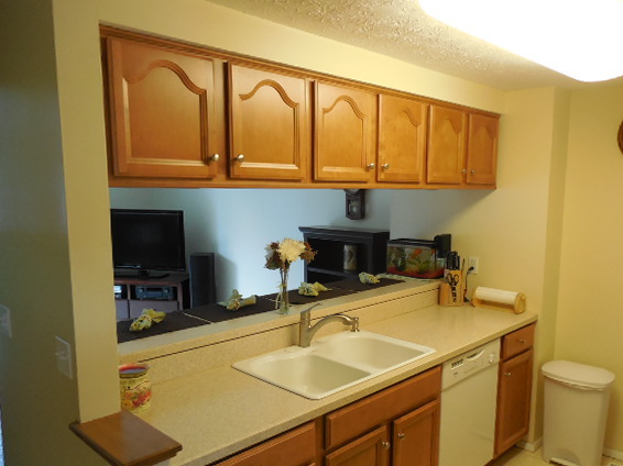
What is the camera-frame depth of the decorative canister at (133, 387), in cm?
181.0
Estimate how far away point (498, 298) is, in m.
3.261
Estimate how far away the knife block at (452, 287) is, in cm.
358.6
